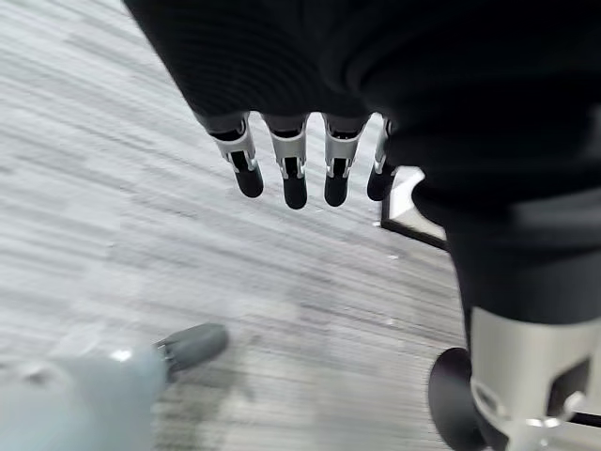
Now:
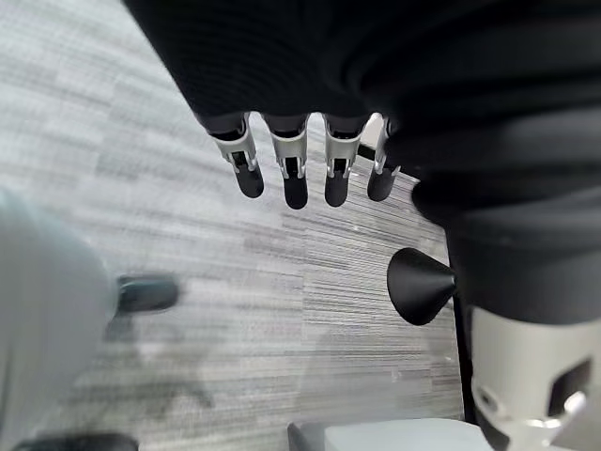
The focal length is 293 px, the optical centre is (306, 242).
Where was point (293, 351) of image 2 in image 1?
out of view
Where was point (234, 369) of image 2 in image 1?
out of view
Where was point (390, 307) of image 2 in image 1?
[429, 428]
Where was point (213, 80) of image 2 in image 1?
on the gripper
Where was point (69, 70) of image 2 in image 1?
[99, 153]
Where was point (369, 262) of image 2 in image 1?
[405, 367]
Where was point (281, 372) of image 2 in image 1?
out of view
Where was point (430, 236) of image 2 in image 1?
hidden
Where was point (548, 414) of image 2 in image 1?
on the gripper
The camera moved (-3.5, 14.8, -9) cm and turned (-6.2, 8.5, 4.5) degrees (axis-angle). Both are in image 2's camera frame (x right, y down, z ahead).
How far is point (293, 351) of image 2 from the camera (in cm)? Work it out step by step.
Same point in image 1: out of view, so can't triangulate
Estimated depth ≈ 69.3 cm
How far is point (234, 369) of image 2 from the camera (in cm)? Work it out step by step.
Same point in image 1: out of view, so can't triangulate
Estimated depth ≈ 62.3 cm
